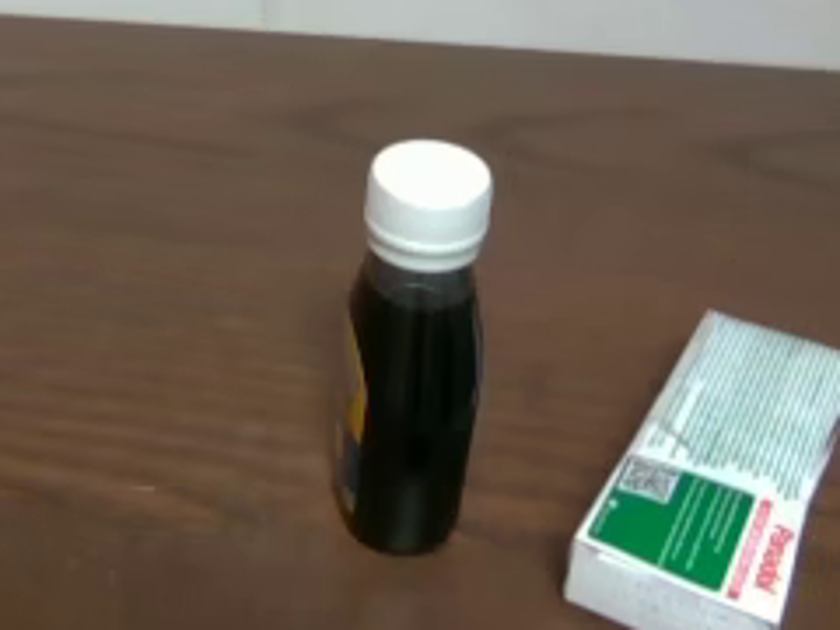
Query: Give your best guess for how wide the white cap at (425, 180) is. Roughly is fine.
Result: 0.03 m
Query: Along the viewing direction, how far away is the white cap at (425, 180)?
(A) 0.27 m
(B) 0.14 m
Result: (A) 0.27 m
